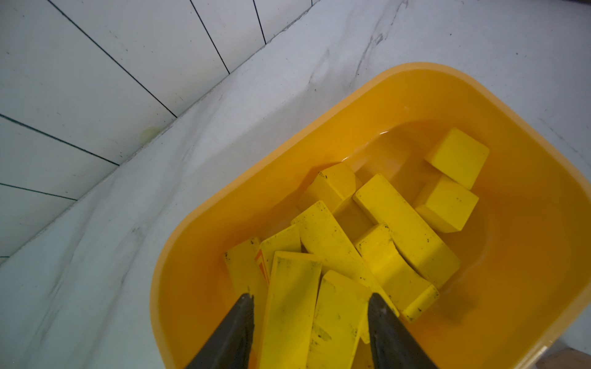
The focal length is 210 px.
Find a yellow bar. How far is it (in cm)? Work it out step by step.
Location: (428, 254)
Opposite edges: (395, 243), (422, 218)
Apparent size = sqrt((422 - 395)^2 + (243 - 218)^2) = 37 px
Real size ≈ 2.8 cm
Distance = focal length * real size / apparent size = 210 * 2.8 / 37 = 15.9 cm
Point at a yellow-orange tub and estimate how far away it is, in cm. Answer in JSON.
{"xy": [518, 292], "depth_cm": 12.8}
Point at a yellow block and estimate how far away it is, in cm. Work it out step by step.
Location: (296, 267)
Opposite edges: (265, 308), (313, 316)
Apparent size = sqrt((313 - 265)^2 + (316 - 308)^2) = 49 px
Real size ≈ 3.0 cm
Distance = focal length * real size / apparent size = 210 * 3.0 / 49 = 12.9 cm
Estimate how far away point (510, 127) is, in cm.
13.6
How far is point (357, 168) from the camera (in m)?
0.192
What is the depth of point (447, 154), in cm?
15.1
